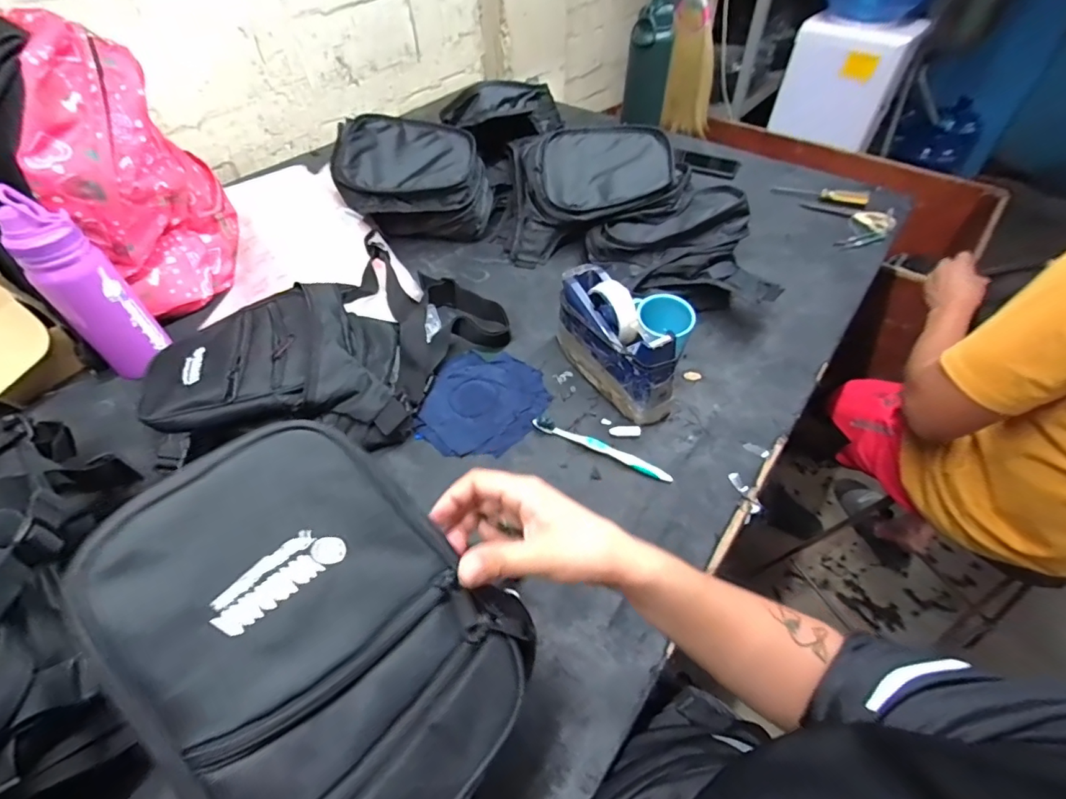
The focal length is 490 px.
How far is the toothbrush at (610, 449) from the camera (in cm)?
59.4
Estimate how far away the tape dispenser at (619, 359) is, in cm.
64.4
